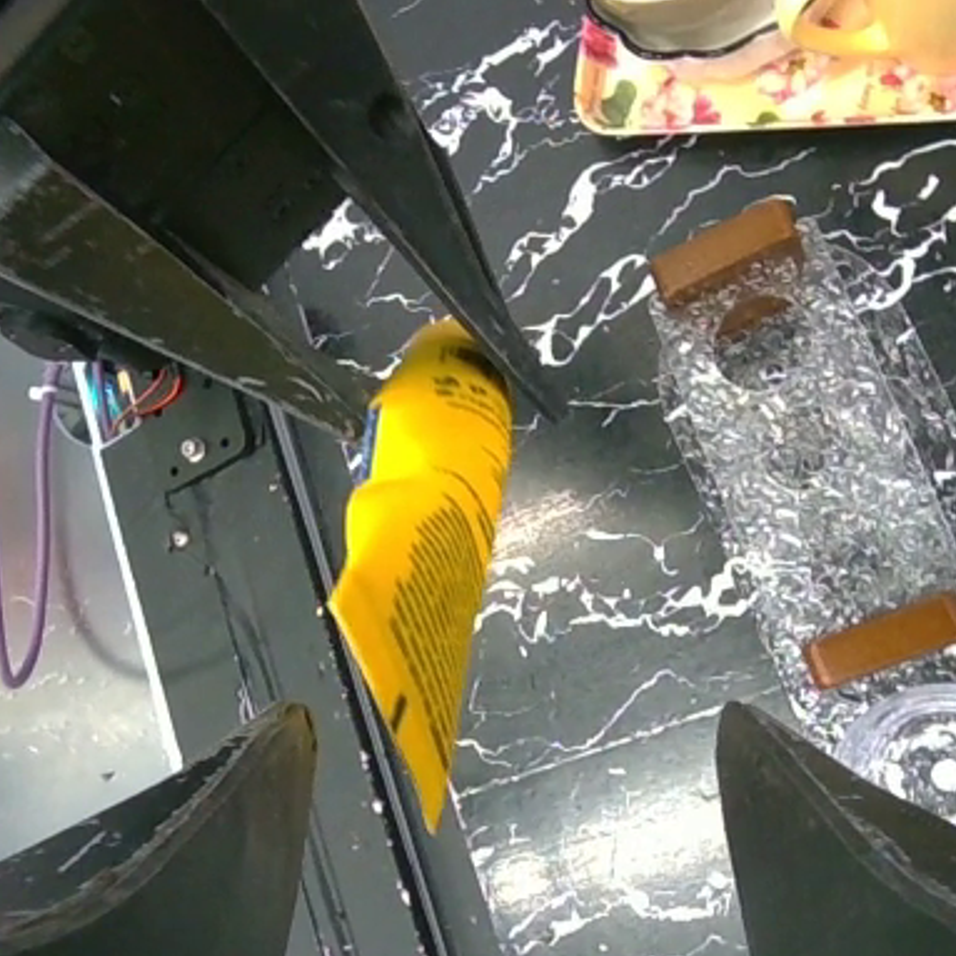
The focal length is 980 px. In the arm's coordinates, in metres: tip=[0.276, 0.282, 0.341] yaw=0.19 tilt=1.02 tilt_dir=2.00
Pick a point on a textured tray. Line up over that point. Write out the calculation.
Textured tray: pixel (630, 96)
Where the gripper would land: (783, 713)
Gap right in the picture ~ -0.064 m
Gap up in the picture ~ 0.314 m
Picture right, in the arm's axes = (cos(yaw), sin(yaw)) = (cos(0.19), sin(0.19)) = (0.982, 0.189)
Picture up, in the arm's axes = (-sin(yaw), cos(yaw)) = (-0.189, 0.982)
Move = gap right * picture right + gap up * picture up = -0.064 * (0.982, 0.189) + 0.314 * (-0.189, 0.982) = (-0.122, 0.296) m
Target = tip + move = (0.276, 0.282) + (-0.122, 0.296) = (0.154, 0.578) m
Distance to move = sqrt((-0.122)**2 + 0.296**2) = 0.320 m
Already lined up (within 0.02 m)? 0.320 >= 0.02, so no
